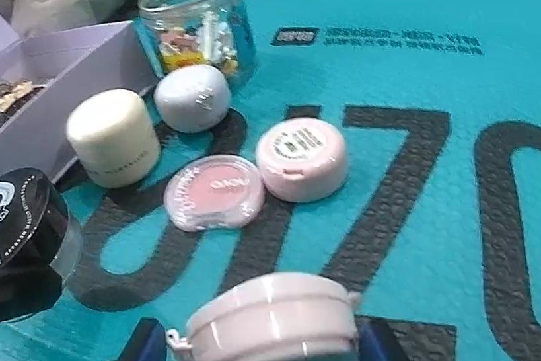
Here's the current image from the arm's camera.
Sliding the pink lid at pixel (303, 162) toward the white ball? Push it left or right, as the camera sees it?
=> Left.
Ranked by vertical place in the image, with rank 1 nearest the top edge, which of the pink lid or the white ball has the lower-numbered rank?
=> The white ball.
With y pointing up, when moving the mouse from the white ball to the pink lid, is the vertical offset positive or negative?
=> Negative.
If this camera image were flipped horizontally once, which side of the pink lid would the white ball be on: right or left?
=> Right.
